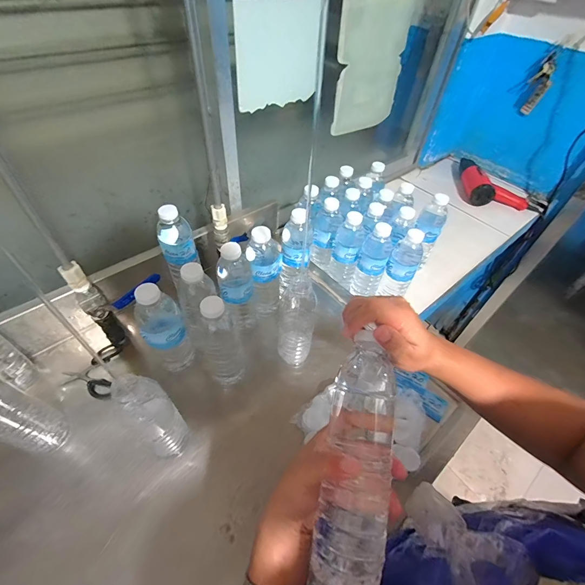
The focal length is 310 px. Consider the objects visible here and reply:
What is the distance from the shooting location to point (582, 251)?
1709mm

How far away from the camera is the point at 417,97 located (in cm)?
109.7

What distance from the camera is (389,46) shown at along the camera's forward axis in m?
0.738

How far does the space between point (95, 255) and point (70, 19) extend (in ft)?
1.380

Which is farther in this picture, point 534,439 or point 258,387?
point 258,387

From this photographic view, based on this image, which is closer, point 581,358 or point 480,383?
point 480,383

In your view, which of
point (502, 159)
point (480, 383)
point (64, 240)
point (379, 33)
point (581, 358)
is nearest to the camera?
point (480, 383)

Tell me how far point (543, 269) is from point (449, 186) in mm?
1255

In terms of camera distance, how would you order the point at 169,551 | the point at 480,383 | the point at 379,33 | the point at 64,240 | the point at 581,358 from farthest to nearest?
1. the point at 581,358
2. the point at 379,33
3. the point at 64,240
4. the point at 169,551
5. the point at 480,383

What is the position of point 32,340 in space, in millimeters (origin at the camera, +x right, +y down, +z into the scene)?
(-468, 86, 562)

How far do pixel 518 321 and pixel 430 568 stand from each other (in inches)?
86.13

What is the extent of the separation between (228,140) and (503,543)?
0.680 m

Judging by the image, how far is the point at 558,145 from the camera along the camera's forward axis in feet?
3.229

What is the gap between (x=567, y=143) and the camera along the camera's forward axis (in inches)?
37.95

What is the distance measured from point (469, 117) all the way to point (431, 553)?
4.138 feet

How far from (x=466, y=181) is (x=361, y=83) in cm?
51.0

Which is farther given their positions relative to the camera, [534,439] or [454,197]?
[454,197]

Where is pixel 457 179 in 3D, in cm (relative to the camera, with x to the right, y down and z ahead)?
(58.3, -40.1, 110.4)

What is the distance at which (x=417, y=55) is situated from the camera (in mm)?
1010

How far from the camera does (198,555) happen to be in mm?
437

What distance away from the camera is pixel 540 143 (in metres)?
1.022

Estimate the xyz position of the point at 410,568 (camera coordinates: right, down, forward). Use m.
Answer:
(0.099, 0.232, 0.263)

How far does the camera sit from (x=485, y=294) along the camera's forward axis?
1376 mm
